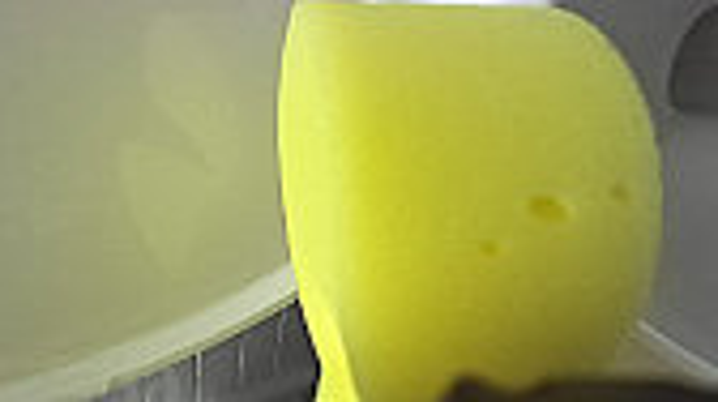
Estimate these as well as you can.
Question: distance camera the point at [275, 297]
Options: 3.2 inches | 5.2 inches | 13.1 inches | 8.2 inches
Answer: 8.2 inches

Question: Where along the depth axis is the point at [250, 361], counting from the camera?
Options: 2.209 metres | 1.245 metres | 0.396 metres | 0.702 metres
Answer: 0.702 metres

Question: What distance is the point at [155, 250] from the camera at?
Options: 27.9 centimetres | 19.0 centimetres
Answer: 19.0 centimetres

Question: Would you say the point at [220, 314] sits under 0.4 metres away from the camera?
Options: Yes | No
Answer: Yes

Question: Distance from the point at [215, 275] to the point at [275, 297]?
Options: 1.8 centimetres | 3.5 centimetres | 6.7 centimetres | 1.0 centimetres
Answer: 3.5 centimetres

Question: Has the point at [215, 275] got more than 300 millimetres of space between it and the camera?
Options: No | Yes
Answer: No

